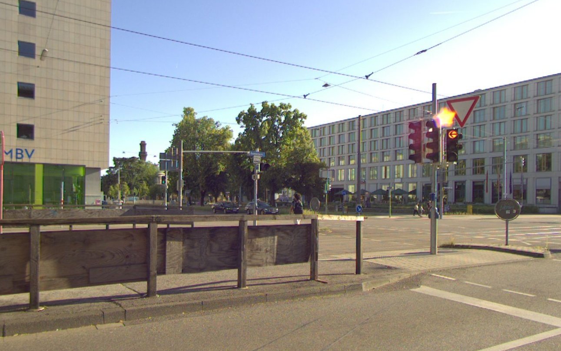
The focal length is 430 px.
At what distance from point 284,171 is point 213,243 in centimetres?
5605

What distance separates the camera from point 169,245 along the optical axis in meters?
5.76

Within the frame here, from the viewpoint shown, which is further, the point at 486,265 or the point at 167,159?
the point at 167,159

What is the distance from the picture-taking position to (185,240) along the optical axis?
5.95m

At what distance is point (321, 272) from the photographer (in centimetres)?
786

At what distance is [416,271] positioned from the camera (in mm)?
8855

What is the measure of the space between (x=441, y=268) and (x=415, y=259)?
92cm

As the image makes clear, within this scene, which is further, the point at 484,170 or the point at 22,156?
the point at 484,170

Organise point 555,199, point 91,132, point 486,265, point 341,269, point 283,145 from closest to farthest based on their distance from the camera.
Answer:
point 341,269
point 486,265
point 91,132
point 283,145
point 555,199

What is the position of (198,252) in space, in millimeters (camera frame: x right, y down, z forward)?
(-1187, 1067, 6023)

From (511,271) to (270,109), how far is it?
59.3 meters

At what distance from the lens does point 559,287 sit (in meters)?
7.72

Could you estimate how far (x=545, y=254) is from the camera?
11982mm

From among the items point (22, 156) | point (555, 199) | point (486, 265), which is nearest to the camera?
point (486, 265)

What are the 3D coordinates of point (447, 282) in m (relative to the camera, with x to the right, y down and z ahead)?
(2.93, 1.84, 7.81)

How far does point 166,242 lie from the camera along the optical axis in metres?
5.72

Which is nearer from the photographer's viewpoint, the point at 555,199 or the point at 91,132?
the point at 91,132

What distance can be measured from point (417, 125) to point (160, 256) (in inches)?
323

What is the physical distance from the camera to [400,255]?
10.6 m

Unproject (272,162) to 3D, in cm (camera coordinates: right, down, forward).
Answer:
(-135, -172, 6210)

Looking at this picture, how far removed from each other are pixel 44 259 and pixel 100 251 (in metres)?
0.65

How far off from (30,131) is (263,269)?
38419mm

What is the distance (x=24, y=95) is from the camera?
1345 inches
